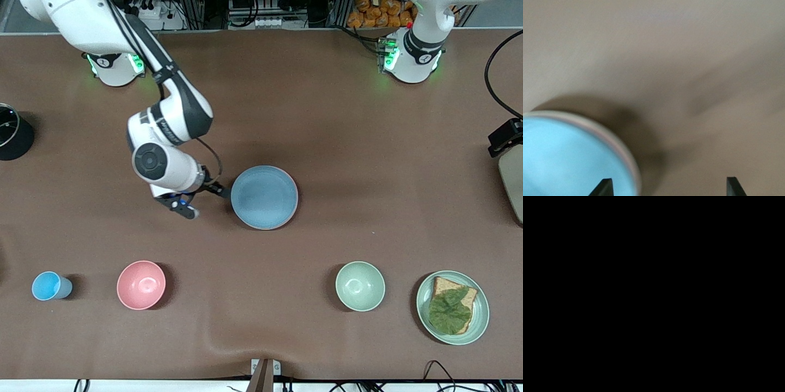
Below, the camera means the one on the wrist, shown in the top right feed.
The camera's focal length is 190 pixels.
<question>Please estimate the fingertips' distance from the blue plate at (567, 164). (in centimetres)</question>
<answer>Close to 16.1 cm.</answer>
